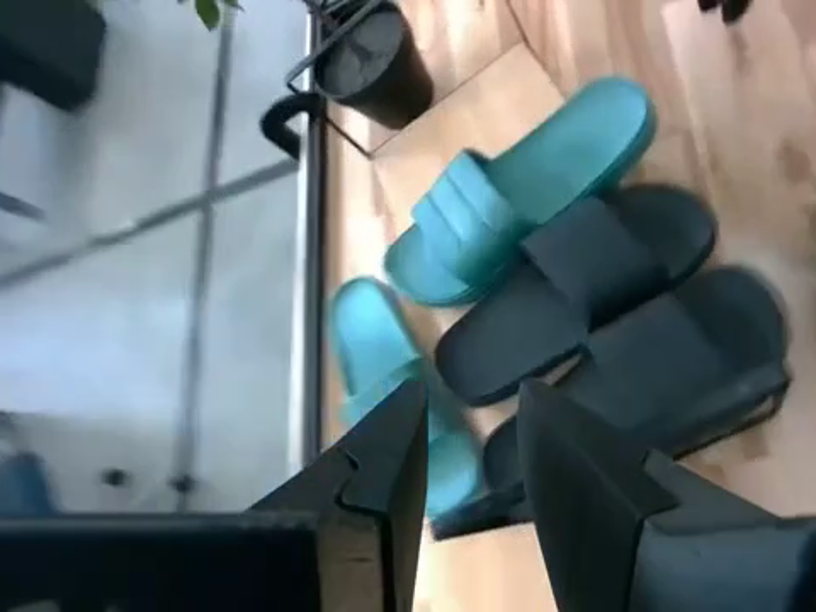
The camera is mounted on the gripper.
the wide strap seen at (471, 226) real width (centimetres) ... 7.5
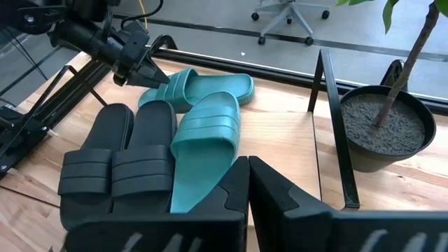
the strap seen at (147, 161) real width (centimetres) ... 4.3
